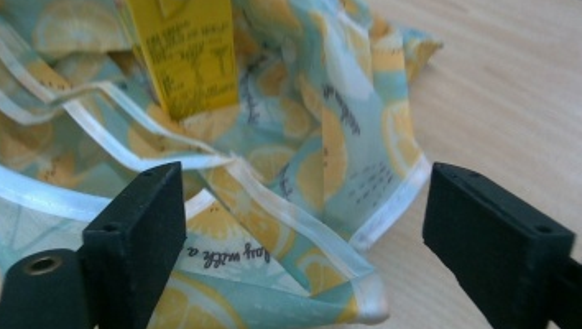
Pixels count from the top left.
Comparing the surface at (122, 18) and the surface at (469, 203), the smaller distance from the camera belongs to the surface at (469, 203).
The direct distance between the surface at (295, 134) and the surface at (122, 18) works out to 0.125 m.
As for the surface at (426, 64) and the surface at (15, 74), the farther away is the surface at (426, 64).
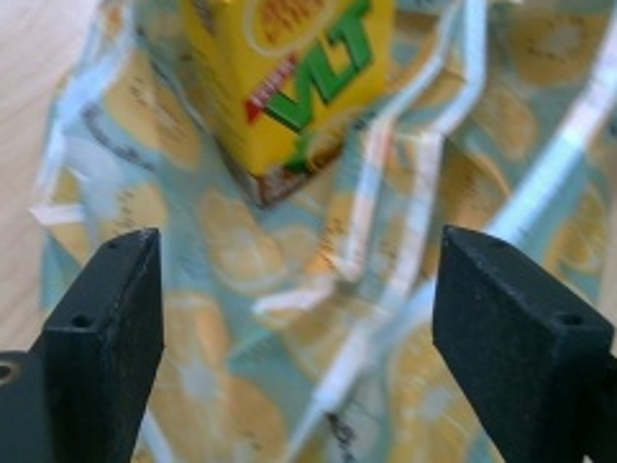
Comparing the surface at (595, 274) and the surface at (119, 113), the smaller distance from the camera belongs to the surface at (119, 113).
The direct distance between the surface at (595, 274) and the surface at (26, 246) works out to 0.234 m.
As for the surface at (211, 47) and the surface at (26, 246), the farther away is the surface at (26, 246).
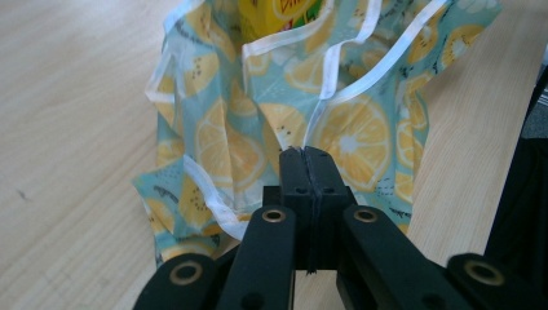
Comparing the surface at (229, 72) and the surface at (273, 222), the smaller distance from the camera belongs to the surface at (273, 222).
The direct distance between the surface at (322, 182) and the surface at (273, 222) works out to 0.025 m.
As for the surface at (301, 120) and the surface at (438, 56), the farther away is the surface at (438, 56).
